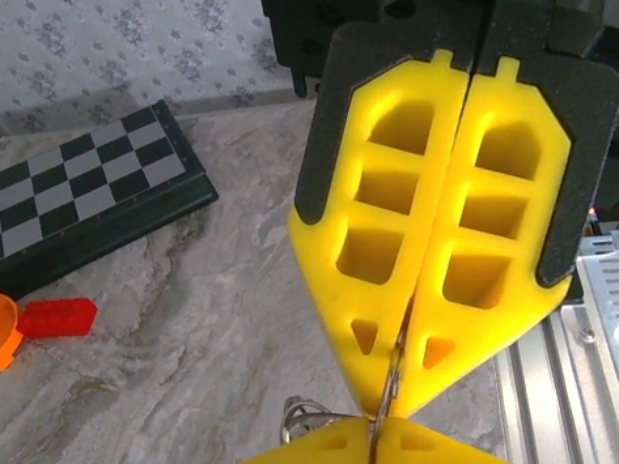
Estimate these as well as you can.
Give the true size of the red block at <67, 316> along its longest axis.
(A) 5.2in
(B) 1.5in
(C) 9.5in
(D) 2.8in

(D)

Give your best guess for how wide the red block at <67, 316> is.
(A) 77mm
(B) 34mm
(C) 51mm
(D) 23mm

(B)

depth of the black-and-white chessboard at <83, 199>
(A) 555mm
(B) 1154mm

(A)

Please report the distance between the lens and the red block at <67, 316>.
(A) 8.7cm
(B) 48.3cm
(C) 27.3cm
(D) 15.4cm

(B)

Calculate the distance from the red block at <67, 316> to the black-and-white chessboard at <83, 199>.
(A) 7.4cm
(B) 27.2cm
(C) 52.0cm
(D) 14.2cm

(D)

